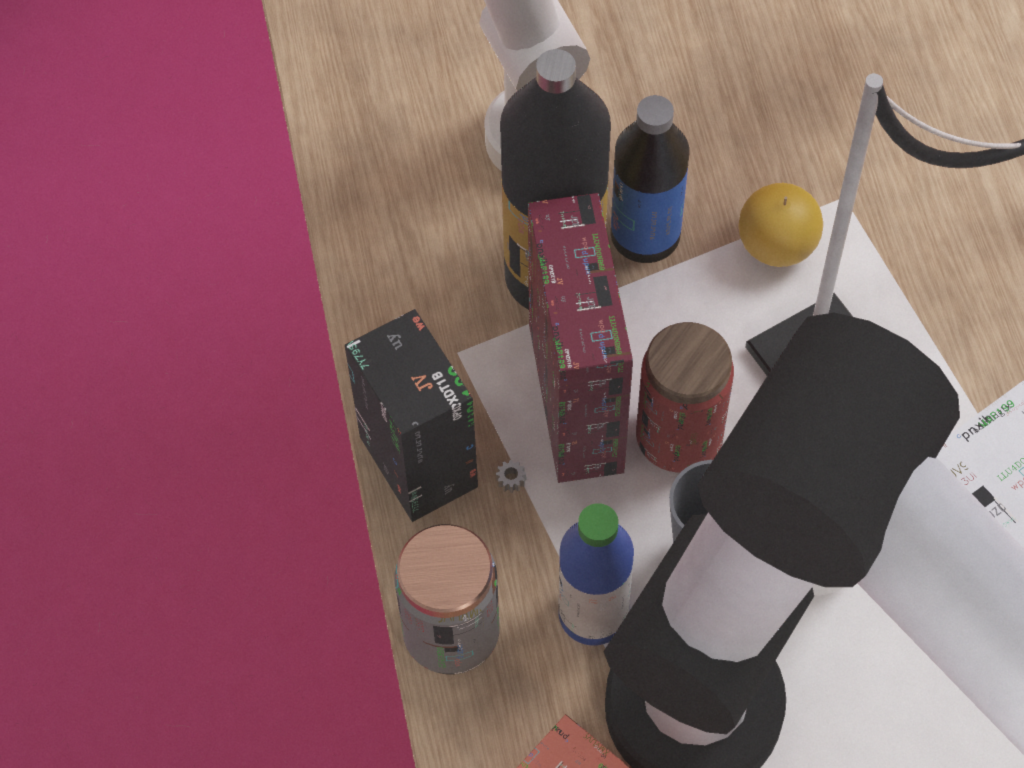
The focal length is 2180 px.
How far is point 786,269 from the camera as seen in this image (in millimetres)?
1935

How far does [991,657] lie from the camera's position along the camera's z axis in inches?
48.82

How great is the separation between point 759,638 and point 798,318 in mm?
481

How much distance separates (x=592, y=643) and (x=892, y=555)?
0.570 metres

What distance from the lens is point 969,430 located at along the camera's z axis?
1820 millimetres

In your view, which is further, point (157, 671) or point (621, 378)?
point (157, 671)

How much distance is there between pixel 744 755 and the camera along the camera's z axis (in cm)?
169.4

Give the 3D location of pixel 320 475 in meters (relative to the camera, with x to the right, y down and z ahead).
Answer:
(-0.248, 0.119, 2.833)

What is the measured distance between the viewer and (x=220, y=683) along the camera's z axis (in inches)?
106.41

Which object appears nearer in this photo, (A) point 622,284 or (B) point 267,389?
(A) point 622,284

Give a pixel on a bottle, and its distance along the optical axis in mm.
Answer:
(649, 183), 1825 mm

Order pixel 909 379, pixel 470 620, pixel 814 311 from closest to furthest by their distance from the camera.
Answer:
pixel 909 379
pixel 470 620
pixel 814 311

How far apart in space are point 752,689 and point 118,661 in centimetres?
135.0

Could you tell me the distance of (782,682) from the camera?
172.3 centimetres

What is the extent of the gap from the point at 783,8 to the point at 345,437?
3.329ft

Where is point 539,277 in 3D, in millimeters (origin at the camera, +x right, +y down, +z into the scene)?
(22, -84, 1724)

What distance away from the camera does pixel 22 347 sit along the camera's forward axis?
292.6cm

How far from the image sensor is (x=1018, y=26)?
6.743 ft
